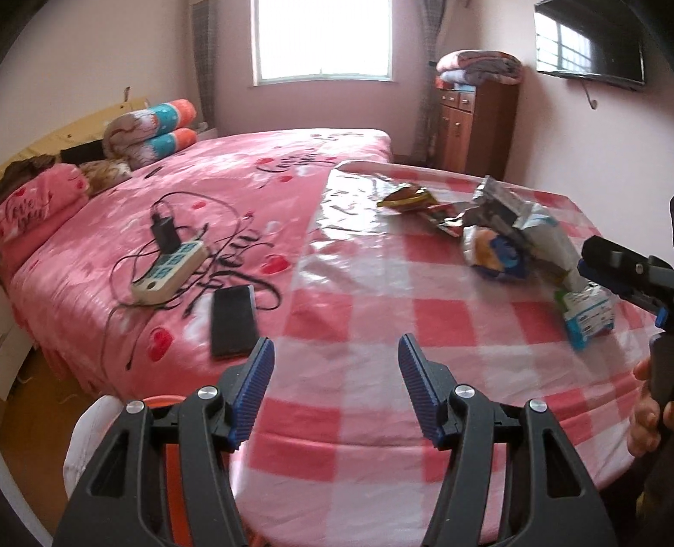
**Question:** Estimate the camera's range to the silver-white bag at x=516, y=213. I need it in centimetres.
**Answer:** 28.4 centimeters.

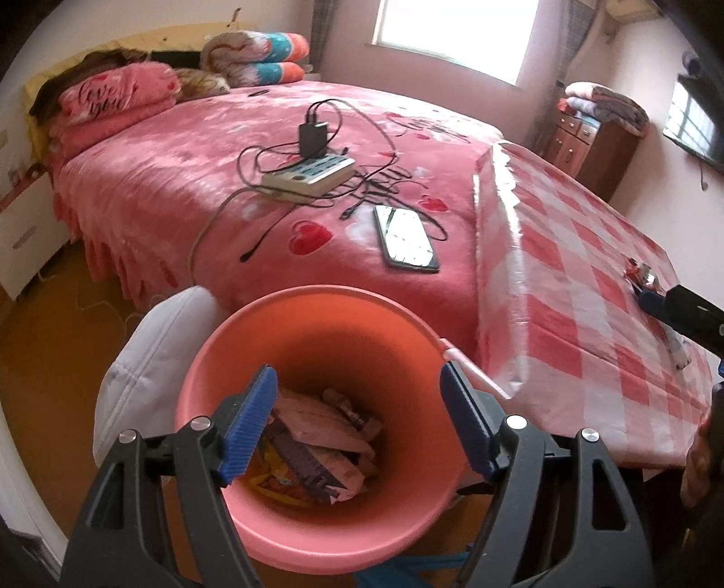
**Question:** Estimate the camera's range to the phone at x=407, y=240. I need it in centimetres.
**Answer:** 33.9 centimeters.

